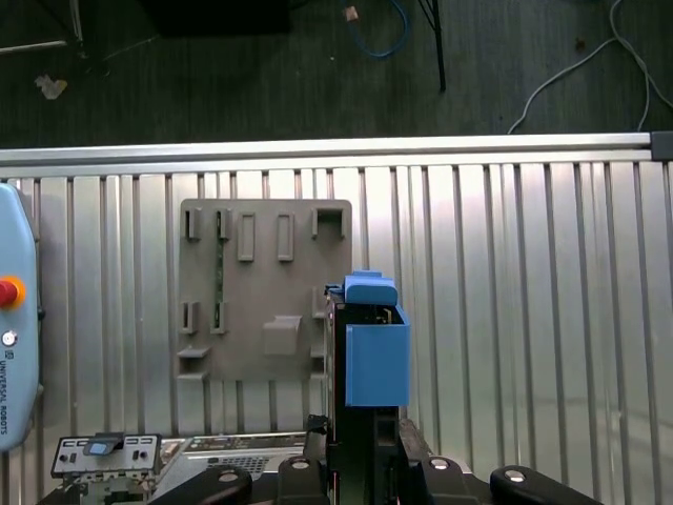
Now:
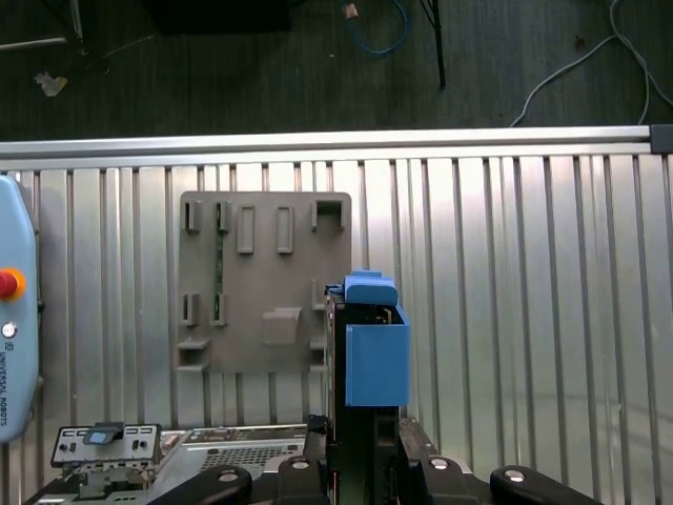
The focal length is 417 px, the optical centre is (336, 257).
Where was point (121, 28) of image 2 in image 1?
[121, 31]
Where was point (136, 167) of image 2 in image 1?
[136, 175]
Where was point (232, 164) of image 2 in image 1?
[233, 172]
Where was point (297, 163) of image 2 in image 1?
[297, 170]
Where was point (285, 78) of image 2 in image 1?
[285, 81]
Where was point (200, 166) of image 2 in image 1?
[200, 174]
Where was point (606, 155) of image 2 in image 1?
[606, 162]
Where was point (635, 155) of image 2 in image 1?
[636, 162]
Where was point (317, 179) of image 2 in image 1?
[317, 186]
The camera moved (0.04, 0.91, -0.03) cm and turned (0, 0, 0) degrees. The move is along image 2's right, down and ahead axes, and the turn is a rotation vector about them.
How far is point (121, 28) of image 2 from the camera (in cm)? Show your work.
In image 1: (121, 31)
Lens distortion: small
Corrected for the turn = (121, 31) rotated by (0, 0, 0) degrees = (121, 31)
Shift in y = 31 - 28 = 3 px, too small to triangulate
Depth ≈ 133.8 cm
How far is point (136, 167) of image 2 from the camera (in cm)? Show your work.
In image 1: (136, 175)
Lens distortion: small
Corrected for the turn = (136, 175) rotated by (0, 0, 0) degrees = (136, 175)
Shift in y = 175 - 167 = 8 px, too small to triangulate
Depth ≈ 50.7 cm
